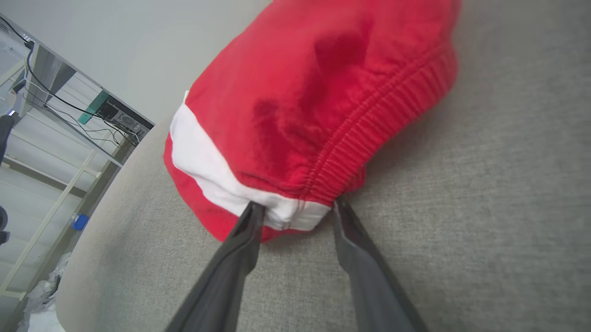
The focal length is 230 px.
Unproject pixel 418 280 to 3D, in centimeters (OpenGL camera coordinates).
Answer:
(4.5, -3.6, -8.3)

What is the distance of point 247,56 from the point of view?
0.10 metres

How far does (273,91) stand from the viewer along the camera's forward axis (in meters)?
0.09

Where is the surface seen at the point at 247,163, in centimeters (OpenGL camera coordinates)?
(-2.0, 0.9, -9.5)

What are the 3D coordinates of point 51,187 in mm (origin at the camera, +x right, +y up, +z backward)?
(-2021, -29, -1815)

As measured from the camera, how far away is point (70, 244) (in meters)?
1.86

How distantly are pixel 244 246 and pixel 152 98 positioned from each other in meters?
1.09

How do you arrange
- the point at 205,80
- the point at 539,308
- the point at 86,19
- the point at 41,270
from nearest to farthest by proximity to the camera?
1. the point at 539,308
2. the point at 205,80
3. the point at 86,19
4. the point at 41,270

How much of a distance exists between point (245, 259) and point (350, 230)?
3.9 centimetres

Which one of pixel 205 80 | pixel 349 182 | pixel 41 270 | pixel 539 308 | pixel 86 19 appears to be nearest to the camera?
pixel 539 308

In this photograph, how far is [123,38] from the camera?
0.71m

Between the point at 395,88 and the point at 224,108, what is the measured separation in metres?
0.07

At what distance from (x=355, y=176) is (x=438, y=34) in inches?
2.35

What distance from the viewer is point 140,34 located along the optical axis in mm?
688

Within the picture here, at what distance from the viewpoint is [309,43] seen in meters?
0.08

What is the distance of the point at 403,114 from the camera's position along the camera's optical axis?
0.283 feet

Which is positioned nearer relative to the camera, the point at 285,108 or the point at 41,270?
the point at 285,108

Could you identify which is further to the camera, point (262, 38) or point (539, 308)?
point (262, 38)

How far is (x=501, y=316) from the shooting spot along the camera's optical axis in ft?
0.22

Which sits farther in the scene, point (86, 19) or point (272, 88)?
point (86, 19)

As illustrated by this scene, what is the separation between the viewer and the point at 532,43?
3.79 inches

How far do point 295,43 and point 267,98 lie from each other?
0.080 feet

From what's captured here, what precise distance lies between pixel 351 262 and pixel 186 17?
31.19 inches
